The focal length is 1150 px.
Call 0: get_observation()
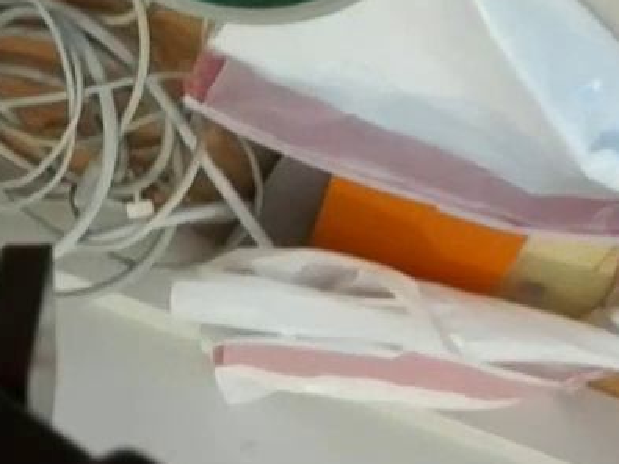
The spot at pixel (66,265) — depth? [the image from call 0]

54.7 cm

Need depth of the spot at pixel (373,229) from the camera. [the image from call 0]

54.0 cm

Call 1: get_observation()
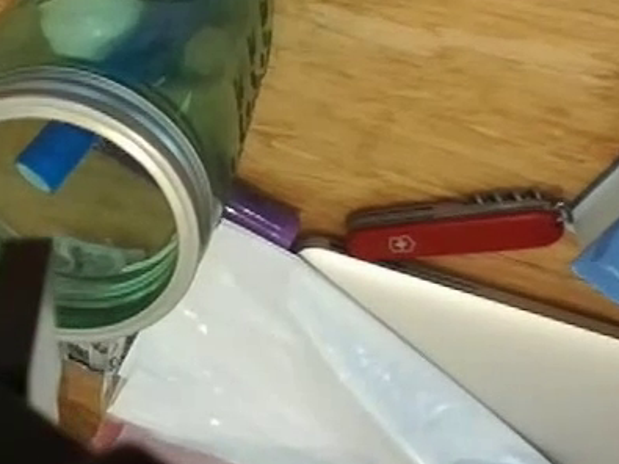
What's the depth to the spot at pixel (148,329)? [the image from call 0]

61.5 cm

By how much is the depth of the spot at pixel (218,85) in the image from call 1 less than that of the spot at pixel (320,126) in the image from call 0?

12.4 cm

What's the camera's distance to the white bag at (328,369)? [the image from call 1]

52.6 cm

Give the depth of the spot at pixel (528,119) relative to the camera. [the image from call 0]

46.5 cm

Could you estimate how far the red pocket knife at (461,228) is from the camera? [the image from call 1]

49.0 cm

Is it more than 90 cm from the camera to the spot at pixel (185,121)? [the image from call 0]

no

